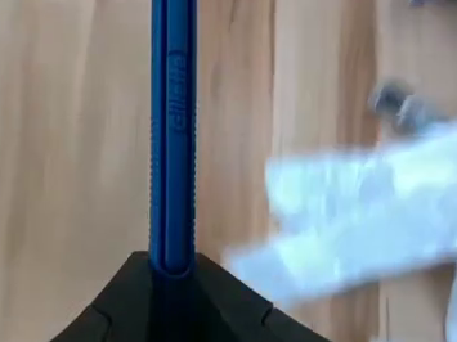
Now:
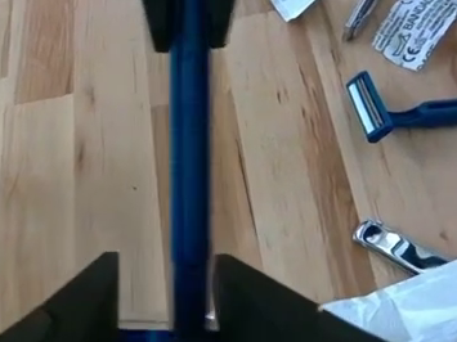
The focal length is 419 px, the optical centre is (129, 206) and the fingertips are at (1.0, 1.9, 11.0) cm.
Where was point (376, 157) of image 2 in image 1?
[412, 25]
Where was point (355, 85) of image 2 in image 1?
out of view
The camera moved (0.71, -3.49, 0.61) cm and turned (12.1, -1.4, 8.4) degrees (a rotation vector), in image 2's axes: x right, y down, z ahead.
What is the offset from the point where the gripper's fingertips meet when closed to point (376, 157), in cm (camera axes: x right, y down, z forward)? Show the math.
Same point in image 1: (412, 25)
Lens distortion: small
Corrected for the turn = (412, 25) rotated by (-12.1, 1.4, -8.4) degrees = (384, 84)
Disparity in y = 84 − 157 = -73 px
Pixels from centre = 84 − 206 = -122 px
Depth = (focal length × move down − pixels from centre × move ahead) / disparity = (419 × (-3.49) − (-122) × 0.61) / (-73) = (-1462.31 − (-74.42)) / (-73) = -1387.89 / (-73) = 19.0 cm
Right of the camera = (x − centre x) × depth / focal length = (376 − 129) × 19.0 / 419 = 11.2 cm
Down from the camera = (y − centre y) × depth / focal length = (157 − 206) × 19.0 / 419 = -2.2 cm
From the fingertips = (right, down, depth) − fingertips = (11.2, -2.2, 19.0) − (1.0, 1.9, 11.0) = (10.2, -4.1, 8.0) cm
Between the fingers? no
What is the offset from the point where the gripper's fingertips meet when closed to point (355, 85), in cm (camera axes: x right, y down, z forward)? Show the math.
Same point in image 1: out of view, so can't triangulate
Estimated depth ≈ 19.4 cm
Right of the camera ≈ 10.6 cm
Down from the camera ≈ -5.7 cm
From the fingertips = (right, down, depth) − fingertips = (10.6, -5.7, 19.4) − (1.0, 1.9, 11.0) = (9.6, -7.6, 8.4) cm
Between the fingers? no
